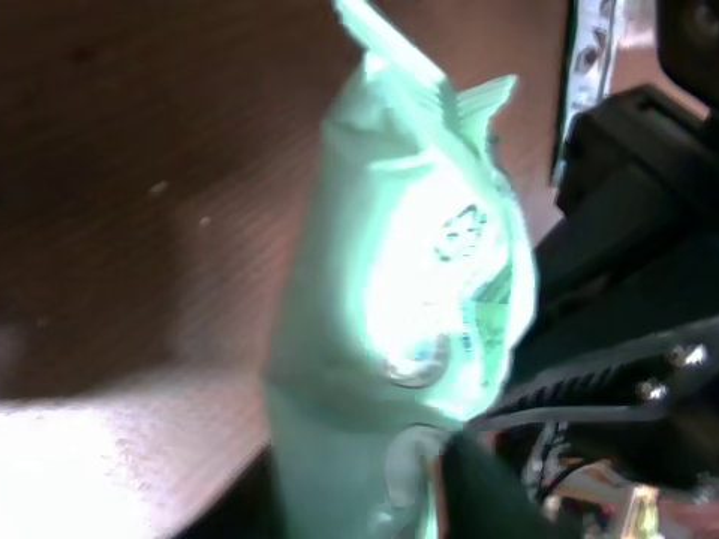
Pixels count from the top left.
The range from the camera to the packet at (411, 300) is 7.9 cm.
Of the point at (54, 101) and the point at (152, 178), the more distant from the viewpoint is the point at (152, 178).
In this image, the depth of the point at (397, 60) is roughly 8.0 cm.
Straight-line distance, the point at (192, 204) to the packet at (411, 300): 9.1 cm.
The point at (249, 484) is at a depth of 6.7 cm.
